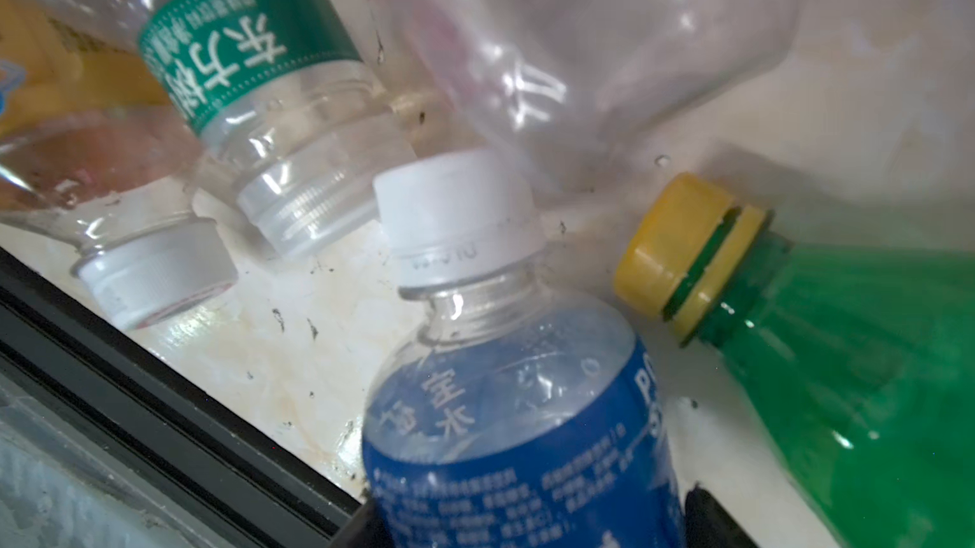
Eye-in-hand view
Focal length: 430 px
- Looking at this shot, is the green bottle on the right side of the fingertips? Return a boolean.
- True
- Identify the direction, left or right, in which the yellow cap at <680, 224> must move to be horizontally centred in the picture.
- Left.
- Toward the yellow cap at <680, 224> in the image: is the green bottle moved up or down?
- Up.
